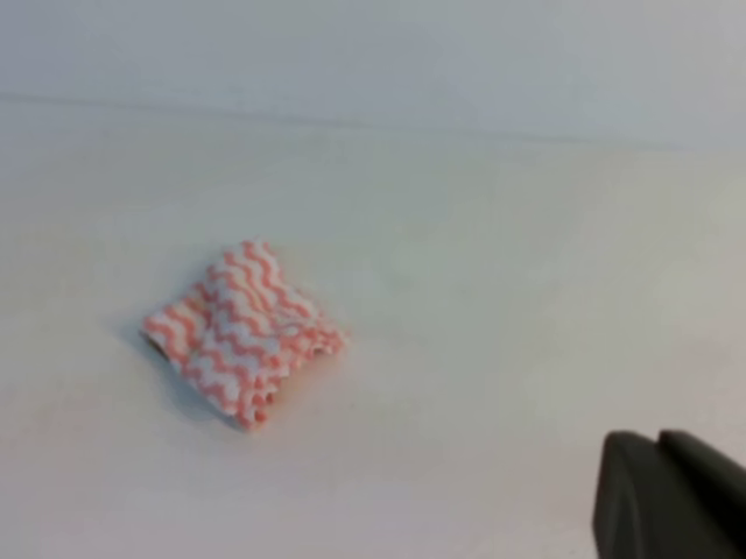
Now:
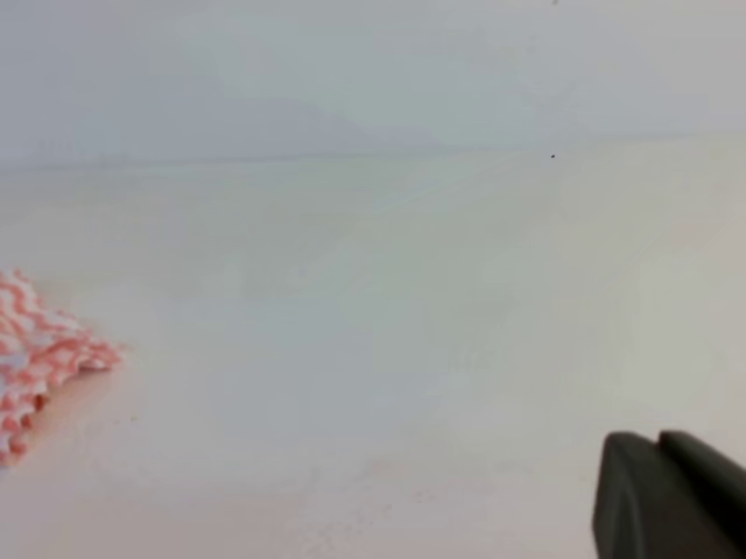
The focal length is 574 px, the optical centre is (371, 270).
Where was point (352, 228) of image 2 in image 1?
[572, 245]
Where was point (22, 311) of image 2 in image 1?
[268, 285]
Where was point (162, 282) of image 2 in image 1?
[384, 275]
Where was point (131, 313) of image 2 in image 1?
[355, 304]
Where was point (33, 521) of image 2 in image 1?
[274, 496]
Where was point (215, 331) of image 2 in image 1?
[427, 341]
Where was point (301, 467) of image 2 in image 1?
[497, 514]
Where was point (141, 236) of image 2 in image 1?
[367, 218]
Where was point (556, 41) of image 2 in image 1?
out of view
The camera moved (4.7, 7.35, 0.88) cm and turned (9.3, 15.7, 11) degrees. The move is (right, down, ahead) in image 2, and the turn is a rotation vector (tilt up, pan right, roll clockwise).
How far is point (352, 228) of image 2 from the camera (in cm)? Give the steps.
Same point in image 1: (572, 245)
Lens distortion: small
Corrected for the turn = (572, 245) rotated by (-9.3, -15.7, -11) degrees = (409, 316)
Disparity in y = 316 − 228 = 88 px
Pixels from centre = 316 − 270 = 46 px
Depth = (focal length × move down − pixels from centre × move ahead) ÷ disparity = (574 × 7.35 − 46 × 0.88) ÷ 88 = (4218.9 − 40.48) ÷ 88 = 4178.42 ÷ 88 = 47.5 cm
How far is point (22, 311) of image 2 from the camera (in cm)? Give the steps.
Same point in image 1: (268, 285)
Lens distortion: small
Corrected for the turn = (268, 285) rotated by (-9.3, -15.7, -11) degrees = (104, 424)
Disparity in y = 424 − 311 = 113 px
Pixels from centre = 424 − 270 = 154 px
Depth = (focal length × move down − pixels from centre × move ahead) ÷ disparity = (574 × 7.35 − 154 × 0.88) ÷ 113 = (4218.9 − 135.52) ÷ 113 = 4083.38 ÷ 113 = 36.1 cm
